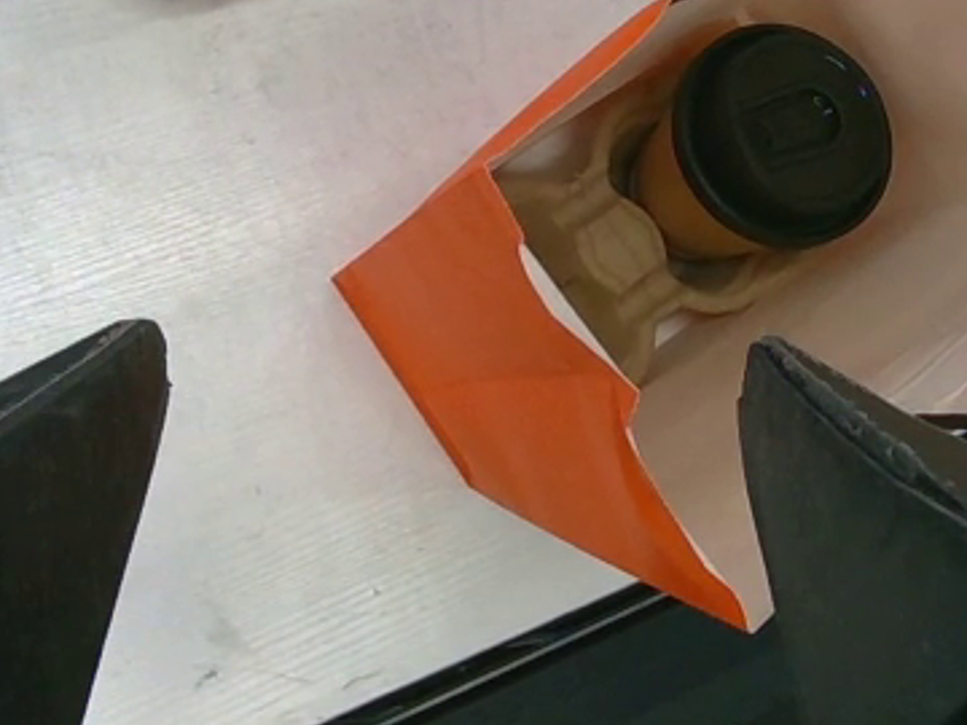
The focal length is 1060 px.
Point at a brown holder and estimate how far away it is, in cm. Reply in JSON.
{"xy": [600, 245], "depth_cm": 44.7}
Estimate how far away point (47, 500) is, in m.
0.111
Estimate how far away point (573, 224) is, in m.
0.451
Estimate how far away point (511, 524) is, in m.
0.469
